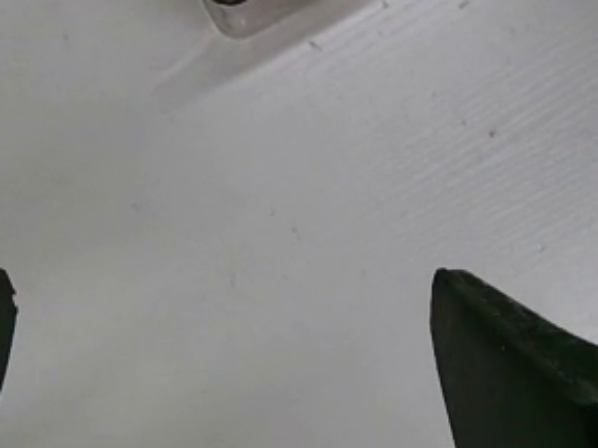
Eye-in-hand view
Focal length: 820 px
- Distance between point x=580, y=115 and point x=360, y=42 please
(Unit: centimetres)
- Looks like 8.6 centimetres.
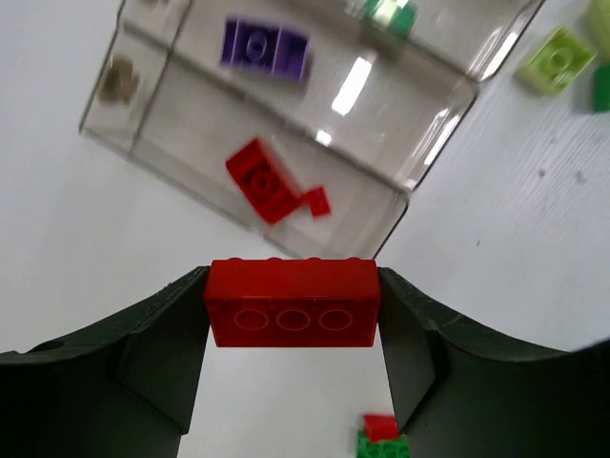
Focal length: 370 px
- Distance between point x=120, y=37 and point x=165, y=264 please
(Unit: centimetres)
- Looks like 18.8 centimetres.
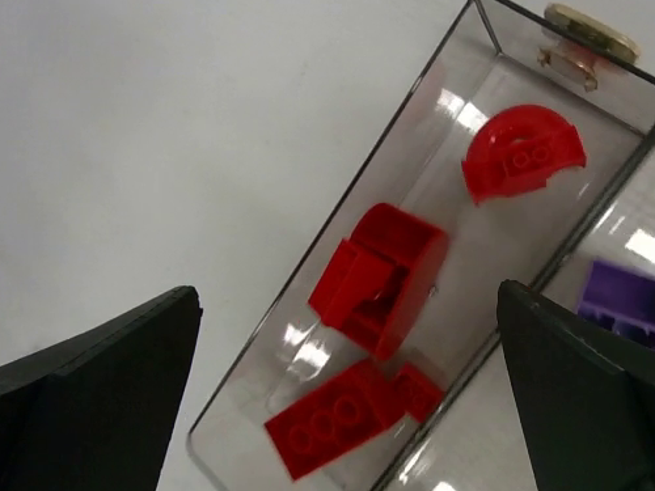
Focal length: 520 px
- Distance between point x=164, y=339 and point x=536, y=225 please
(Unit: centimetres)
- Looks like 16.6 centimetres.
